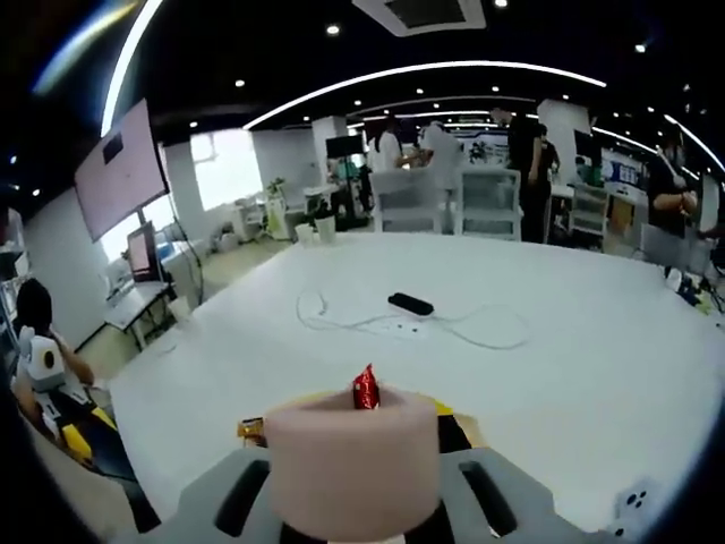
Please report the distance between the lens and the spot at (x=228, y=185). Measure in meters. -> 4.129
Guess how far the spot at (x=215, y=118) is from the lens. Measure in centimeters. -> 341.9
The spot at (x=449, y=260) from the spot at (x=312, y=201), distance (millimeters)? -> 3223
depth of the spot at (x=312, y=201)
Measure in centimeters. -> 353.2
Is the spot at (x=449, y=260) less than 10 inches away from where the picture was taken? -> no
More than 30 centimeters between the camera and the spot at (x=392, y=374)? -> yes
